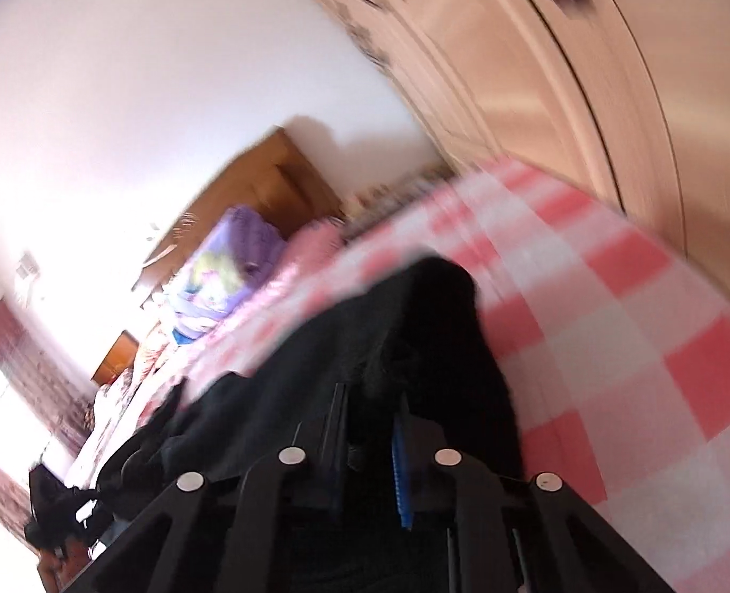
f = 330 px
[request] How far is the spot at x=123, y=184 from where the picture was taken?
a: 151.1 inches
b: 71.4 inches
[reply] b
[request] How far away does the headboard @ x=271, y=173 sit from the point where this was shot?
a: 64.5 inches
b: 101.2 inches
c: 249.0 inches
d: 158.8 inches
[reply] a
[request] What distance is there between the spot at x=553, y=304 and the checked bed @ x=632, y=344?
a: 5.4 inches
b: 2.7 inches
[reply] b
